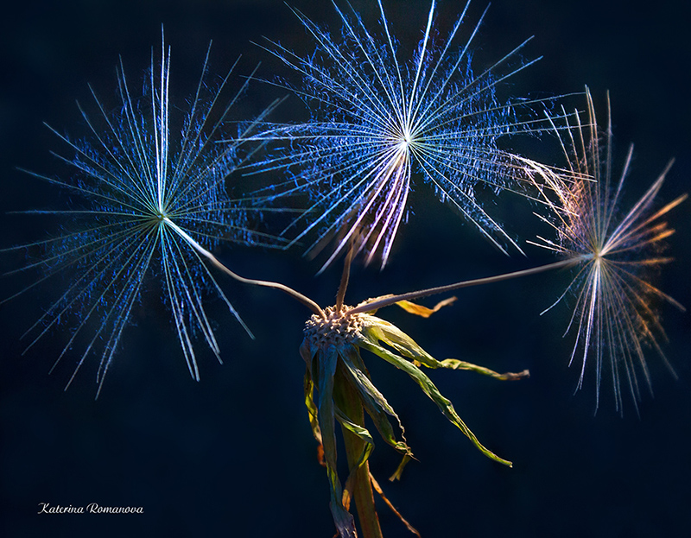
**Question:** If you measured the brown stem segment at x=458, y=286 with a tape, what would you get along its longest side?
**Answer:** 3.3 centimetres.

**Question:** how long the green leaf at x=417, y=376 is?
**Answer:** 2.7 centimetres.

